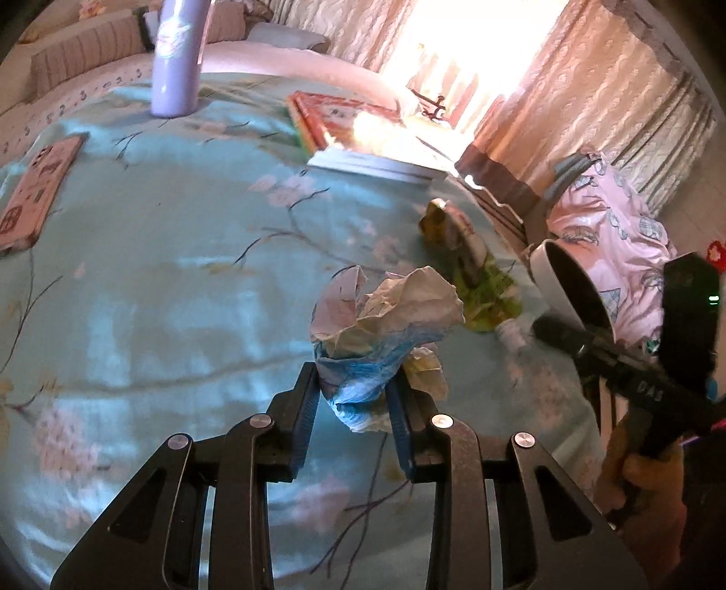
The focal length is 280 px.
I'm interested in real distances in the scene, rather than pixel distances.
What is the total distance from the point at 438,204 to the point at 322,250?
0.360 ft

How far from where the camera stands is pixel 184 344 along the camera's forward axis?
12.5 cm

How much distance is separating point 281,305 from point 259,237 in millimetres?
54

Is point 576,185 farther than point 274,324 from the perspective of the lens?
Yes

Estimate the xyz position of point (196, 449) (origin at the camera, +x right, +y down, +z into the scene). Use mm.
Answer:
(-45, 44, 65)

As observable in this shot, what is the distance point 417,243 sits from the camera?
0.777ft

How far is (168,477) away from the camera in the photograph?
48 mm

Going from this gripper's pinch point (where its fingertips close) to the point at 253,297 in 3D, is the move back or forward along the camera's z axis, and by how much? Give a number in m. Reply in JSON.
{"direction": "forward", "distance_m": 0.025}

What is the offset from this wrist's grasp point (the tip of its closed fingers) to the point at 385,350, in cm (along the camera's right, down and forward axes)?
(1.3, -1.7, -3.5)

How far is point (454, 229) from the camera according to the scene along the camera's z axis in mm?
212

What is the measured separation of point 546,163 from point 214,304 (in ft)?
6.83

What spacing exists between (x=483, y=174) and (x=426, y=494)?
1997 millimetres

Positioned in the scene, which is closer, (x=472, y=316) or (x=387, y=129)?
(x=472, y=316)

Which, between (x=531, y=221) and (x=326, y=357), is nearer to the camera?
(x=326, y=357)

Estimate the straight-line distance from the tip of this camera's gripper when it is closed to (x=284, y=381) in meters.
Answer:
0.03

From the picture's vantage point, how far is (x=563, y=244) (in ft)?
3.34

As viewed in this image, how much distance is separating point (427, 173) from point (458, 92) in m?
3.19

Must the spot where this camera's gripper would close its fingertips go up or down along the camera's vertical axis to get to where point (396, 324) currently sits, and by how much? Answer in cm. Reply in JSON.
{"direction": "up", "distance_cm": 2.6}

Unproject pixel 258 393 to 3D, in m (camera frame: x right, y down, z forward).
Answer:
(-0.045, 0.047, 0.127)

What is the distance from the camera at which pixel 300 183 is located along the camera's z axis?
0.737 feet

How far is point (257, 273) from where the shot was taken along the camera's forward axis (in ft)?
0.54

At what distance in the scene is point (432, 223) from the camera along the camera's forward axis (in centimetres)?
23.0

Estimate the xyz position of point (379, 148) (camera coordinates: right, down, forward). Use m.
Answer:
(0.030, -0.152, 0.255)

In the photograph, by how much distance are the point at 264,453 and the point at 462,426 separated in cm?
5.7

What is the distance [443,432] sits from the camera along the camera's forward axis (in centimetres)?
6.9

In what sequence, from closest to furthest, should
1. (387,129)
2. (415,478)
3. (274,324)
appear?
(415,478)
(274,324)
(387,129)

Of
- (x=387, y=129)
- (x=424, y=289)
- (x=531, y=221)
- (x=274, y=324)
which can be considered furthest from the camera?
(x=531, y=221)
